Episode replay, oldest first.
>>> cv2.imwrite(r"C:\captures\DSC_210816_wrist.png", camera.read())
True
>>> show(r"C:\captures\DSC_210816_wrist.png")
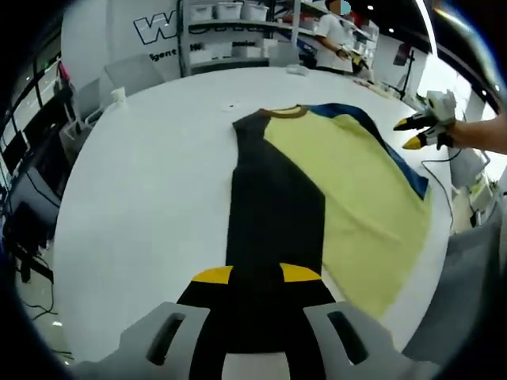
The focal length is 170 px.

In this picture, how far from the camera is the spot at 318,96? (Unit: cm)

52.1

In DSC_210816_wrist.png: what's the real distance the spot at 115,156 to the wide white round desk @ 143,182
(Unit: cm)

14.5

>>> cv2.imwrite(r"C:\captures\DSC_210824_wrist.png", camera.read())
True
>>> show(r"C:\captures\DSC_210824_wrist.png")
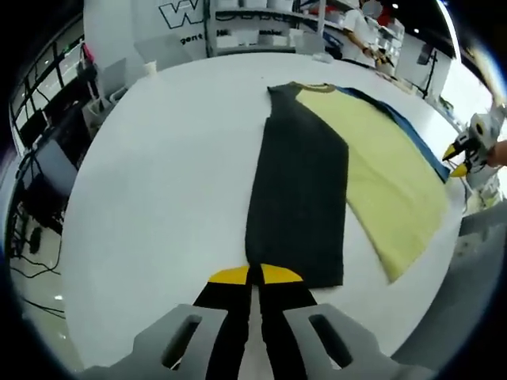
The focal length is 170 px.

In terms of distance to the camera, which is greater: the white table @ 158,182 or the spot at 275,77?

spot at 275,77

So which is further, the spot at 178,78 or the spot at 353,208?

spot at 178,78

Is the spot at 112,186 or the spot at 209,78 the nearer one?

spot at 112,186

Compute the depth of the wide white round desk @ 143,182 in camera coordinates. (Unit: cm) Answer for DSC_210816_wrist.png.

22.1

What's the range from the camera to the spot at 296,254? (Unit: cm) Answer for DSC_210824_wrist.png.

13.4

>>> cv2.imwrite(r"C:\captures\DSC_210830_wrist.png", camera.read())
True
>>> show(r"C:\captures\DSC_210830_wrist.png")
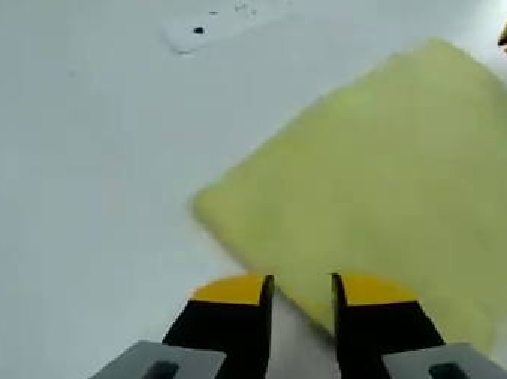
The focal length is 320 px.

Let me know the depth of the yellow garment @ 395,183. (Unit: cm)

21.1

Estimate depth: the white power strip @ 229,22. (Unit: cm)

27.9

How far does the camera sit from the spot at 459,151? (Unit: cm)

23.5

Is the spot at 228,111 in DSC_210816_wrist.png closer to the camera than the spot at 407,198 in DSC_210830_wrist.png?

Nope.

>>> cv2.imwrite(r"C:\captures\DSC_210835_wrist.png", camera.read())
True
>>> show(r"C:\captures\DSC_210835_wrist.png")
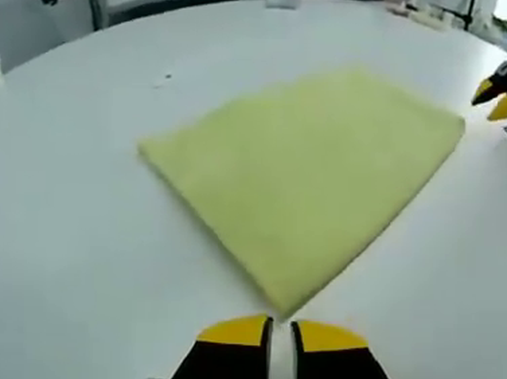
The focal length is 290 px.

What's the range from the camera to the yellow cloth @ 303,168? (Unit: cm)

25.3

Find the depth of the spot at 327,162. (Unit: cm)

25.9

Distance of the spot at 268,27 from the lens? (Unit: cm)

63.1

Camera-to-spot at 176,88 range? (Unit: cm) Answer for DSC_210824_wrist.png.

38.5

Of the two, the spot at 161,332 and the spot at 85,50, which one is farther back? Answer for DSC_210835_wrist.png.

spot at 85,50

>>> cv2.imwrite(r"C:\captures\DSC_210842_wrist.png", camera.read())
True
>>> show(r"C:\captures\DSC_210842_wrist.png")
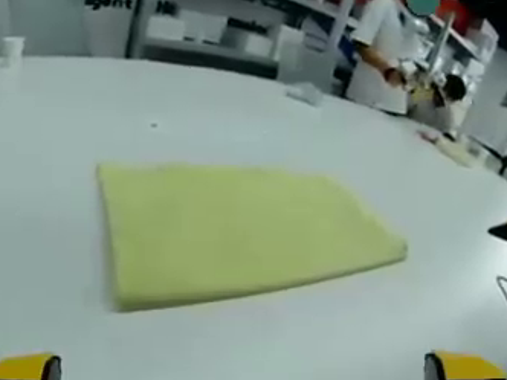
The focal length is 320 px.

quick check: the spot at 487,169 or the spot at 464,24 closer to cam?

spot at 487,169

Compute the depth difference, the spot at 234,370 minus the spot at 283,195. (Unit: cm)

-23.1

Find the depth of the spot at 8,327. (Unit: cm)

17.0

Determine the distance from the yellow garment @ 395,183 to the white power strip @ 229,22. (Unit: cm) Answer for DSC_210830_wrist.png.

21.4

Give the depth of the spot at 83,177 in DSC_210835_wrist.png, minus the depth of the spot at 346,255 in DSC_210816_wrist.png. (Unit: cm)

8.8

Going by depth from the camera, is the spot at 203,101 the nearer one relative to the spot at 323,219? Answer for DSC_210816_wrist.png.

Nope.

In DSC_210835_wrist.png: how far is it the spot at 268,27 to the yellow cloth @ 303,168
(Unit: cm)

53.9

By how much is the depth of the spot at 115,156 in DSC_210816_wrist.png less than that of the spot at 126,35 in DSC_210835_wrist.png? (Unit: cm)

36.5

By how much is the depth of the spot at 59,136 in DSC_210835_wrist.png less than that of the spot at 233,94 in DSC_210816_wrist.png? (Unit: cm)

15.6

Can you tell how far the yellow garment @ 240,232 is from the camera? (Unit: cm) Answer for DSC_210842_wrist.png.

34.5

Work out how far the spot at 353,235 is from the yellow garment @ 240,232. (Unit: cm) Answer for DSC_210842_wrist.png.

15.7

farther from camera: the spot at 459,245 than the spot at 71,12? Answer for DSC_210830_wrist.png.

Nope.

